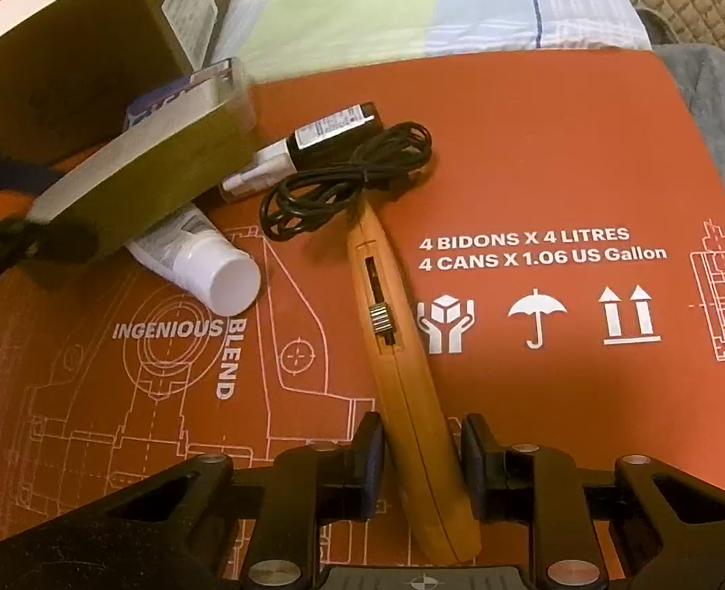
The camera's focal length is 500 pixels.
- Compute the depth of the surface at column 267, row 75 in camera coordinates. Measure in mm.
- 323 mm.
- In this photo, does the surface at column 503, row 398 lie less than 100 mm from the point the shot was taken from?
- No.
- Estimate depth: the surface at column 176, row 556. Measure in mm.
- 59 mm.
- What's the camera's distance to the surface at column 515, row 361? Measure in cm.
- 18.3 cm.
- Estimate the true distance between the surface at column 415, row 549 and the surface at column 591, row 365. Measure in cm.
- 9.2 cm.
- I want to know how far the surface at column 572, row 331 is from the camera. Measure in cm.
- 18.2 cm.
